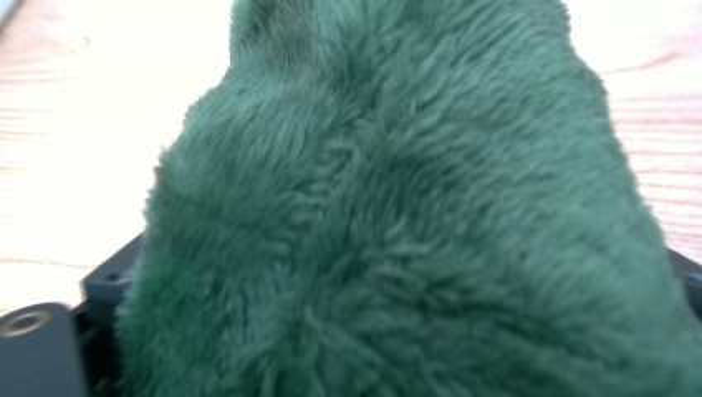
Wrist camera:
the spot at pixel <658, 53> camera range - 0.130 m
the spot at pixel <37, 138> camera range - 0.134 m
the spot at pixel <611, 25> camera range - 0.138 m
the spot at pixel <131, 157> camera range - 0.126 m
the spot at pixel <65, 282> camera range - 0.108 m
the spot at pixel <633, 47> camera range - 0.132 m
